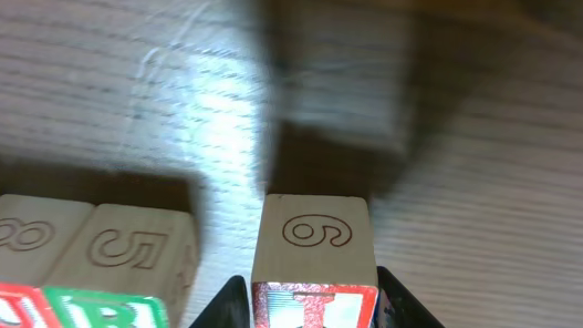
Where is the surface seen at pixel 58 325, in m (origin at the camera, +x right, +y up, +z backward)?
(-0.064, -0.044, -0.099)

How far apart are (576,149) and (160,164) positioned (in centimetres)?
11.2

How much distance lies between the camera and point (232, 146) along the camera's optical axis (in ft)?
0.318

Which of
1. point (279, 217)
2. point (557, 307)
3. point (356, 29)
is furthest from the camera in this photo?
point (557, 307)

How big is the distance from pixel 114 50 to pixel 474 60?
0.082 meters

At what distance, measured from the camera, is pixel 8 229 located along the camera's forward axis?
10.2 centimetres

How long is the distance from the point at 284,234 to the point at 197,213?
34 millimetres

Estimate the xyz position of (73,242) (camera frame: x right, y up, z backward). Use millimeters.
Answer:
(-60, -22, -100)

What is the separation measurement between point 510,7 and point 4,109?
12.3cm

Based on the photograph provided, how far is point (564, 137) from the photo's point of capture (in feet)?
0.291

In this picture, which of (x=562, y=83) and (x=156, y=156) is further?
(x=156, y=156)

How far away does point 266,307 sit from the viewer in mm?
86

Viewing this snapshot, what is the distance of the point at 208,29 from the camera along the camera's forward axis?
79 millimetres

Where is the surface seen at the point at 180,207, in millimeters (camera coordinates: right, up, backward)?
(-34, -14, -112)

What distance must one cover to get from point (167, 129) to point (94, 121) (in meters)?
0.019

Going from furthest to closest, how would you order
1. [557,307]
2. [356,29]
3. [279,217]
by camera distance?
[557,307], [279,217], [356,29]

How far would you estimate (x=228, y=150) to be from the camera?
9.8 cm

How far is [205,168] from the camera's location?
102 mm

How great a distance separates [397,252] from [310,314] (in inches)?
1.72

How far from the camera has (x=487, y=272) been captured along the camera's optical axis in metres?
0.121

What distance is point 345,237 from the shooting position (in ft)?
0.304

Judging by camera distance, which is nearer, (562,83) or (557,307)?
(562,83)

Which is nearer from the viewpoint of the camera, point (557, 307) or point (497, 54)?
point (497, 54)
